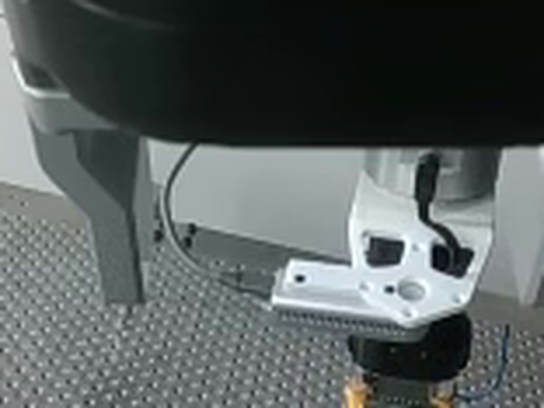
Give an estimate of the distance between the spot at column 444, row 402 and the spot at column 423, row 343. (in metres)
Answer:
~0.056 m
Next, the distance between the spot at column 8, row 284 and the spot at column 413, row 357. (in metres)
Answer:
~0.429 m
From where this photo was taken, how far away is the spot at column 8, row 284? (in metres)
Answer:
~0.912 m
